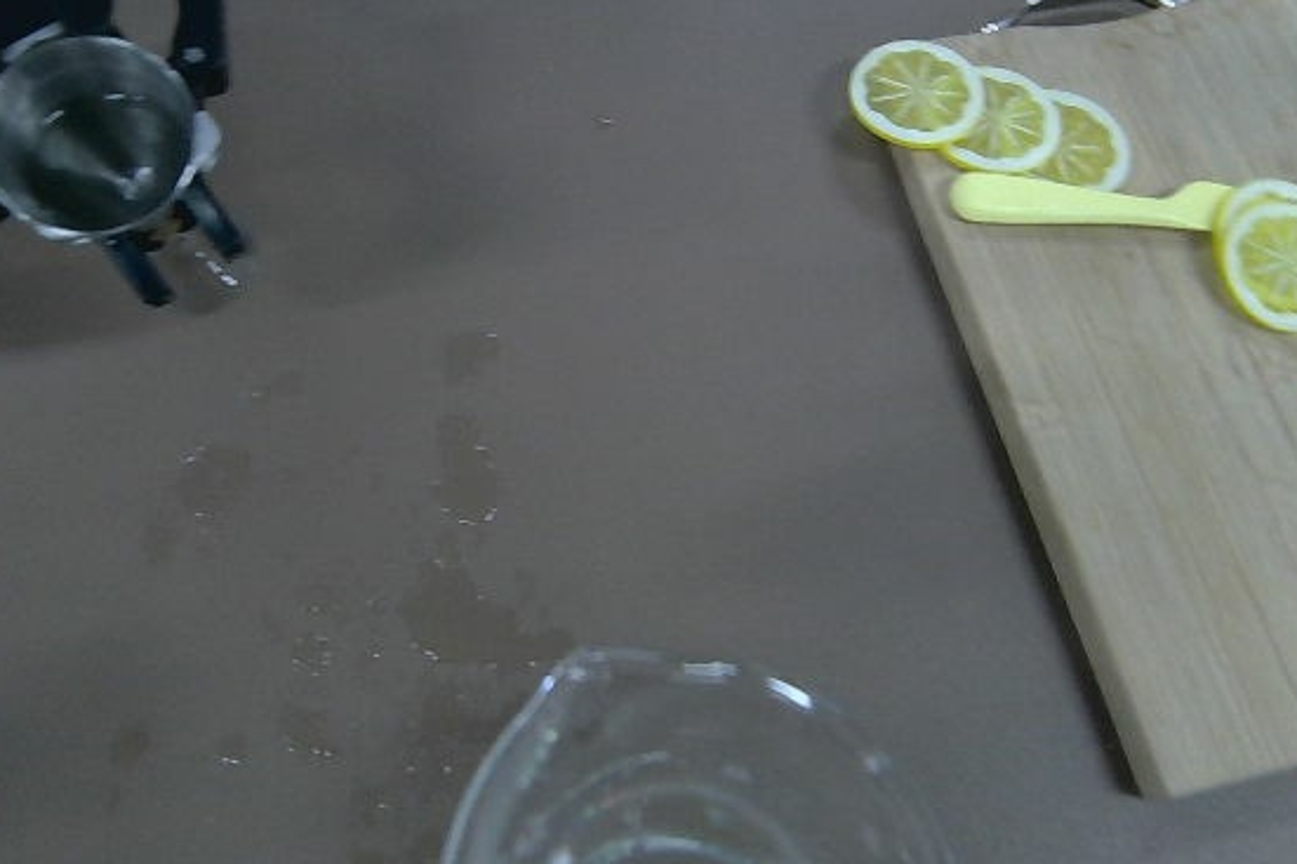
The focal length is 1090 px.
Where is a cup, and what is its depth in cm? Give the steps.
Pixel: (653, 773)
Edge pixels: (476, 774), (895, 774)
Span in the image = 895 - 476 = 419 px
Physical span ~ 15.2 cm
Depth = focal length * physical span / span in the image = 1090 * 15.2 / 419 = 39.5 cm
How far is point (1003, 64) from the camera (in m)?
0.506
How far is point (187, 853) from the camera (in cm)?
37.3
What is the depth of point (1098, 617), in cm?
40.7
